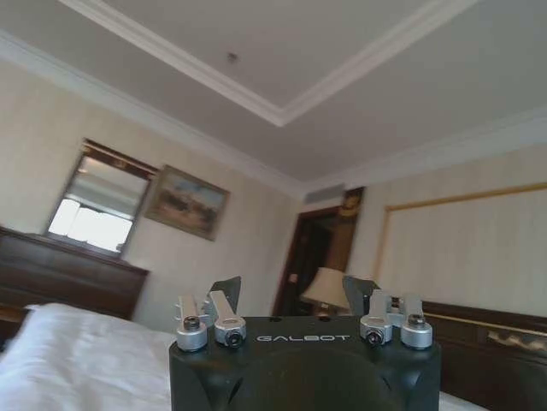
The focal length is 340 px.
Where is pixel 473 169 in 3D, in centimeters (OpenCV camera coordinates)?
(144.3, -30.5, 245.2)

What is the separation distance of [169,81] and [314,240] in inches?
96.11

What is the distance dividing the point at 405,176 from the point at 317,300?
1.33 meters

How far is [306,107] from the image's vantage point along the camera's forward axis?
2866mm

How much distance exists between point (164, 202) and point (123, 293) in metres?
1.07

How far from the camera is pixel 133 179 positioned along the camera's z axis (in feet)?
11.19

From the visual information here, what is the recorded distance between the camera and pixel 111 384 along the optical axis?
70.7 centimetres

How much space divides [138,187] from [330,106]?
2060mm

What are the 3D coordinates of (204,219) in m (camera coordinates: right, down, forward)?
(-0.794, 0.099, 3.765)

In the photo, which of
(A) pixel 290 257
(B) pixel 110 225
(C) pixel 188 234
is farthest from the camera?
(A) pixel 290 257

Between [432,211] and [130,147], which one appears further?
[130,147]

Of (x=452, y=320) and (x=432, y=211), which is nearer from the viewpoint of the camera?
(x=452, y=320)

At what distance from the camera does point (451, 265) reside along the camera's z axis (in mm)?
2291

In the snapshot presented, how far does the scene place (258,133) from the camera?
347.5cm

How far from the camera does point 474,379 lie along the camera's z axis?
1904mm

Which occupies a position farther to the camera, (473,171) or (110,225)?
(110,225)

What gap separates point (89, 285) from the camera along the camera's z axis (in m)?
2.74

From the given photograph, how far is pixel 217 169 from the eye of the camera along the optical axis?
3.92 m

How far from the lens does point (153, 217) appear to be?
3494 mm

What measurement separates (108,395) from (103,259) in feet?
8.00

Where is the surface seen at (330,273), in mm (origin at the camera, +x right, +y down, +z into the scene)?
(463, 533, 2868)

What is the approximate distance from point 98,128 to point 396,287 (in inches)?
123.26

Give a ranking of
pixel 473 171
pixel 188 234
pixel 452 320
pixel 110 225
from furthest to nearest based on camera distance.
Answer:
pixel 188 234
pixel 110 225
pixel 473 171
pixel 452 320
